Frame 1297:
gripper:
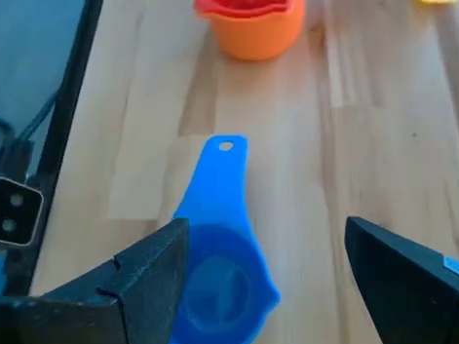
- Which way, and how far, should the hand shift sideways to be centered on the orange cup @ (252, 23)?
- left: 0.2 centimeters
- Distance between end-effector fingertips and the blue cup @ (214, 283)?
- 10.5 centimeters
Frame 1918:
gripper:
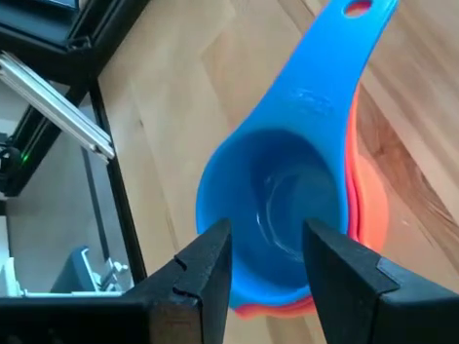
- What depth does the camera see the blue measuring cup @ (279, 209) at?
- 15.3 centimeters
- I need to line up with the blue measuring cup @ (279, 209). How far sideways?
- right: 0.8 centimeters
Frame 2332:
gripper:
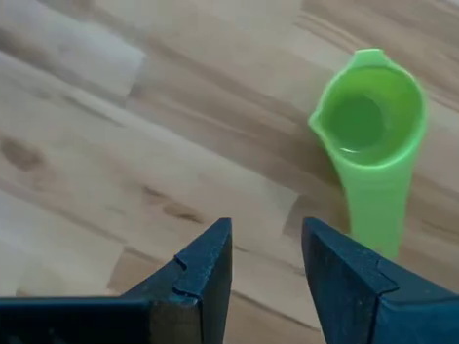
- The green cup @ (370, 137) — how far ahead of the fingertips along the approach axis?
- 12.1 centimeters
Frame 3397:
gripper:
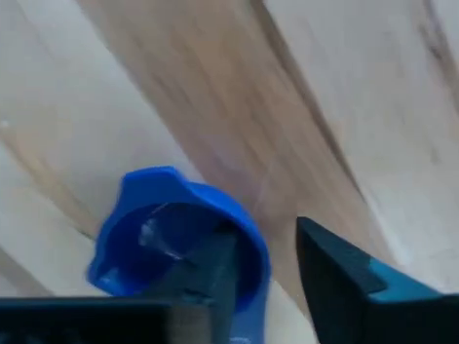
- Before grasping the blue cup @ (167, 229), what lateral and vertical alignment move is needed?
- left: 3.5 centimeters and up: 0.3 centimeters
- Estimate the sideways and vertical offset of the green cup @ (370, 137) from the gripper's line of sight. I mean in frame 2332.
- right: 8.1 centimeters and up: 0.3 centimeters
